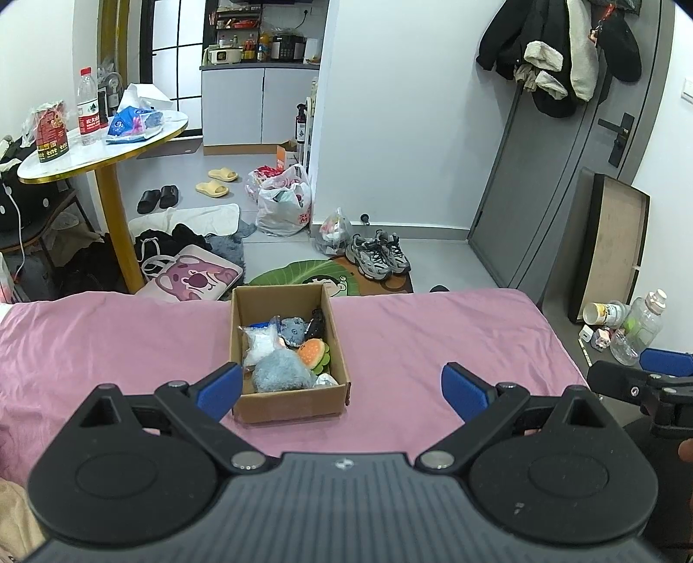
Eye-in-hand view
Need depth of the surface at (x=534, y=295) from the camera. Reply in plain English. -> By my estimate, the surface at (x=534, y=295) is 127.0 centimeters from the camera.
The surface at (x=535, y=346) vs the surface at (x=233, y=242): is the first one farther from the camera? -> No
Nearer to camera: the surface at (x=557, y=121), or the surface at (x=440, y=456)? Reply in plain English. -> Looking at the surface at (x=557, y=121) and the surface at (x=440, y=456), what sits nearer the lens is the surface at (x=440, y=456).
